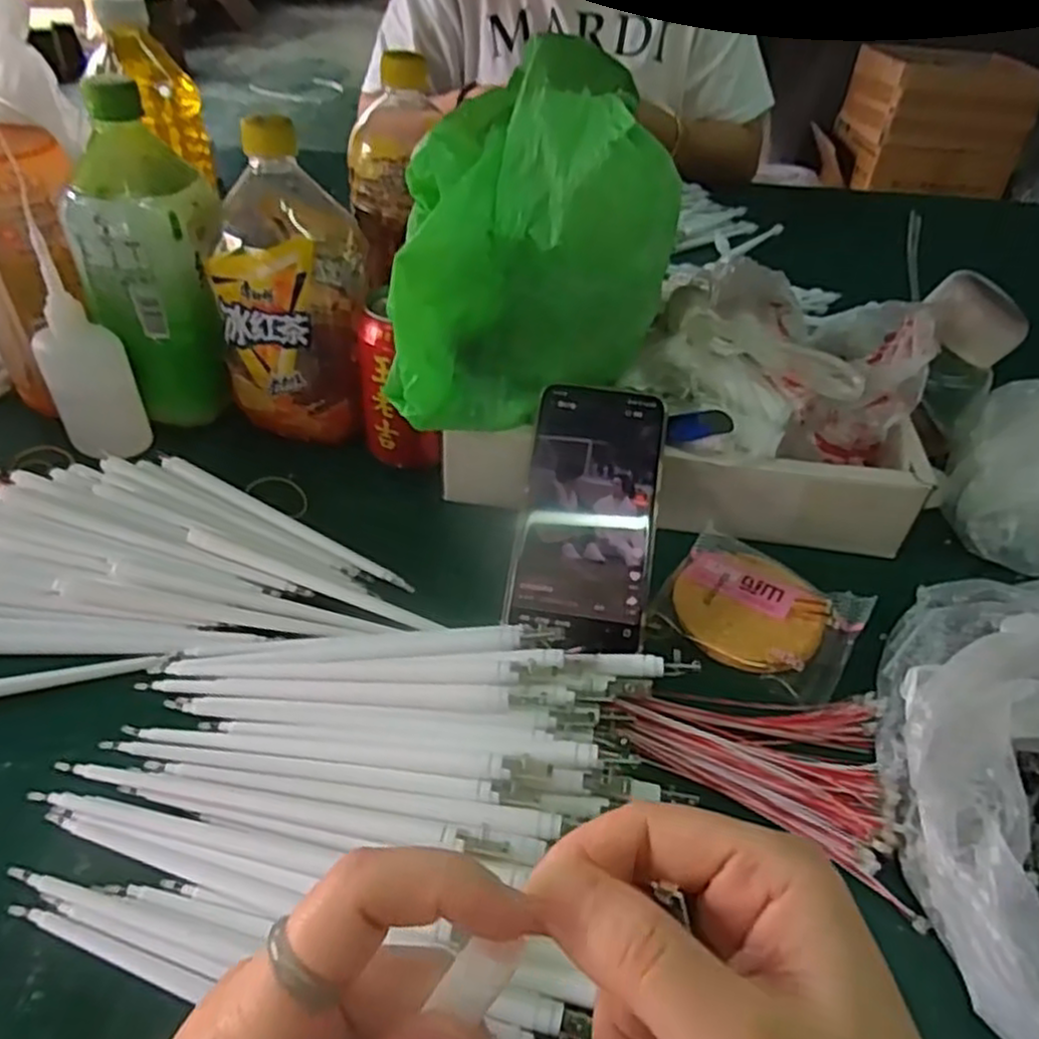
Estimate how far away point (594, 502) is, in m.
0.418
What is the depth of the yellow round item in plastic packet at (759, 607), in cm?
43.0
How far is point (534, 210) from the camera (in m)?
0.367
